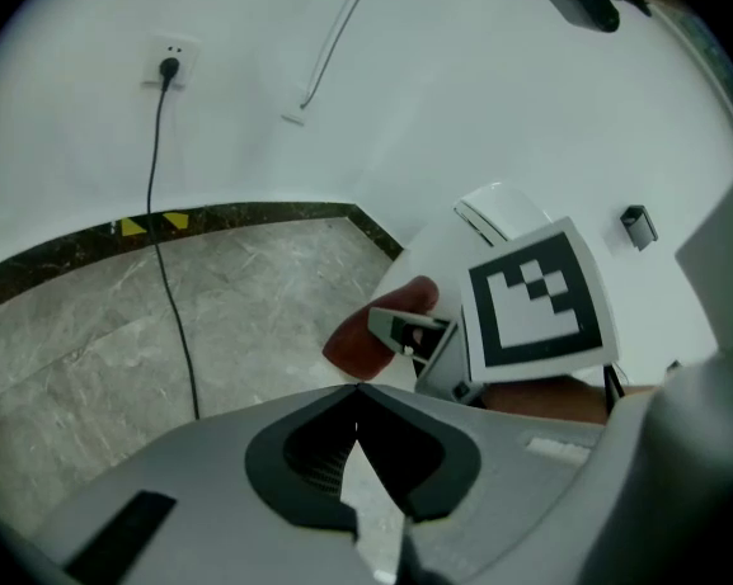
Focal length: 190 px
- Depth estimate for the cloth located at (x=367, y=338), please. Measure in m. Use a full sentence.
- From the viewpoint of this photo, the cloth located at (x=367, y=338) is 0.20 m away.
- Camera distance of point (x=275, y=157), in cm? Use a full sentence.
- The z-distance from the camera to point (x=275, y=157) is 45 cm.
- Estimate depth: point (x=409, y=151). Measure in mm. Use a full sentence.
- From the viewpoint of this photo, point (x=409, y=151) is 800 mm away.
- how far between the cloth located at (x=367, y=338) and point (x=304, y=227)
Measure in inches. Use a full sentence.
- Measured point to point, the cloth located at (x=367, y=338) and point (x=304, y=227) are 27 in apart.
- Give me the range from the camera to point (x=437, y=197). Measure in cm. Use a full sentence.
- Point (x=437, y=197) sits 84 cm from the camera.
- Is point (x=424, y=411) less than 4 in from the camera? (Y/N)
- Y
